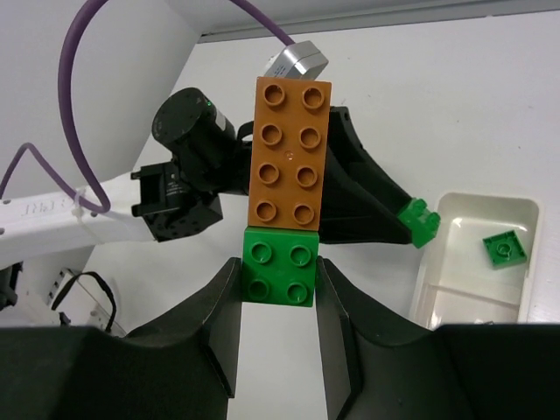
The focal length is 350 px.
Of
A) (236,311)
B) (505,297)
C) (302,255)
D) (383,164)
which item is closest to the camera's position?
(236,311)

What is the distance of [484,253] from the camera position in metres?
0.387

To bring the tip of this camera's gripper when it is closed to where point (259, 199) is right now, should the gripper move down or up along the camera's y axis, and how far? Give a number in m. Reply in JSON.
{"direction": "up", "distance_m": 0.028}

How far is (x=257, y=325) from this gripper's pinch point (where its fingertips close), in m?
0.403

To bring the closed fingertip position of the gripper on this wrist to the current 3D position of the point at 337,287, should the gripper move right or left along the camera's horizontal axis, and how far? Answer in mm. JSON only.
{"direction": "right", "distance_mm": 18}

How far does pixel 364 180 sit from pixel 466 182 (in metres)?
0.190

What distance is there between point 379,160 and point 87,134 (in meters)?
0.761

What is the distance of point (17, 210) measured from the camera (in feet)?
1.113

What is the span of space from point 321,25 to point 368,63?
17.1cm

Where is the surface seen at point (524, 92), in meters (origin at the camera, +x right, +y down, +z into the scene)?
(0.297, -0.152, 0.424)

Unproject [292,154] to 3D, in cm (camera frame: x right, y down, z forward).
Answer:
(0.3, -2.5, 14.3)

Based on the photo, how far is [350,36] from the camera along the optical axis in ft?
2.039

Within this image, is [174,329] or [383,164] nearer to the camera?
[174,329]

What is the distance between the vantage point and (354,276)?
465 mm

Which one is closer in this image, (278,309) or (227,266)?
(227,266)

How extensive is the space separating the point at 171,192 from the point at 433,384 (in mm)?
317

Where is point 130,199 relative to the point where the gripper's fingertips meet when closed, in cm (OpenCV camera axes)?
(-15.3, -3.7, 19.4)

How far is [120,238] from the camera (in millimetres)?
361

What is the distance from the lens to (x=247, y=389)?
49.5cm

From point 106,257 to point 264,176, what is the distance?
0.809 m

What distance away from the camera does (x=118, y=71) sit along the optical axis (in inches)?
35.16

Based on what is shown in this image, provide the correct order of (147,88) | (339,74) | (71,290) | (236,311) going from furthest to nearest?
(147,88) > (71,290) > (339,74) > (236,311)

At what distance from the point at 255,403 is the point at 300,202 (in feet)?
1.425

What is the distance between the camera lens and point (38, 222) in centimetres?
33.0

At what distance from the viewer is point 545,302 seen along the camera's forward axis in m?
0.344

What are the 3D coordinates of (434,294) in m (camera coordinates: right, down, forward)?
(0.172, 0.093, 0.399)
